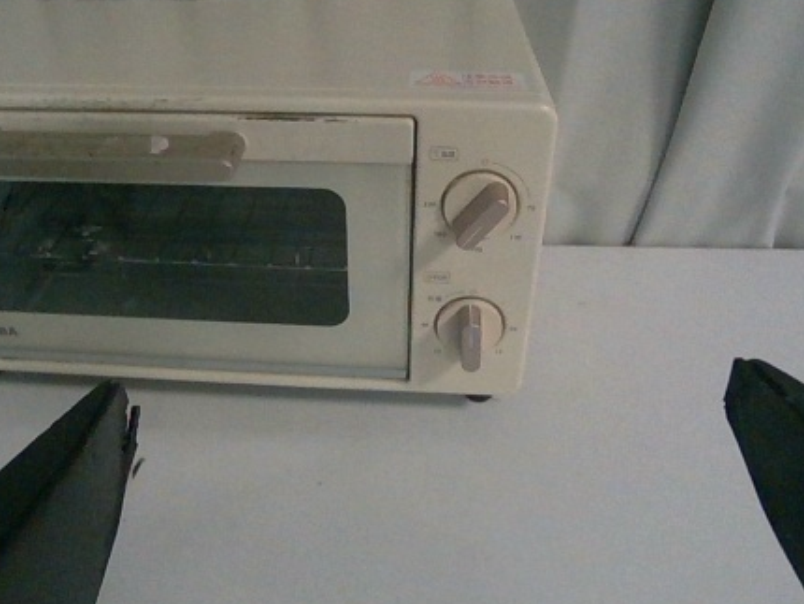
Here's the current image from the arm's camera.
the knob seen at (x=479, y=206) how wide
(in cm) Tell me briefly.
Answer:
My estimate is 3.5 cm.
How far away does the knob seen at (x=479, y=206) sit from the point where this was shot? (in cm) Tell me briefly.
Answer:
34.8 cm from the camera.
